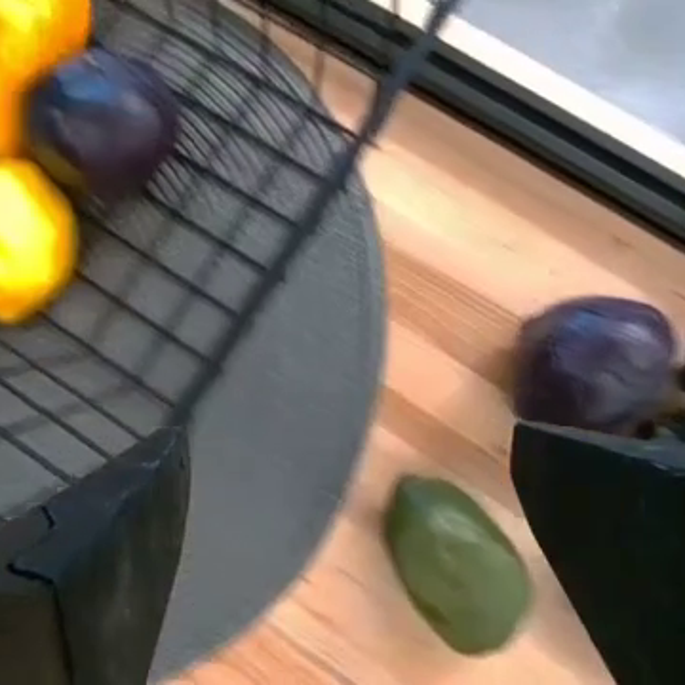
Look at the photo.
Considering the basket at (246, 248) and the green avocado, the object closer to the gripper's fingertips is the green avocado.
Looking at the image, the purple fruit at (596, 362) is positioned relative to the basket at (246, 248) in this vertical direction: down.
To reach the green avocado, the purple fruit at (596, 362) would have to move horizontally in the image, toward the left.
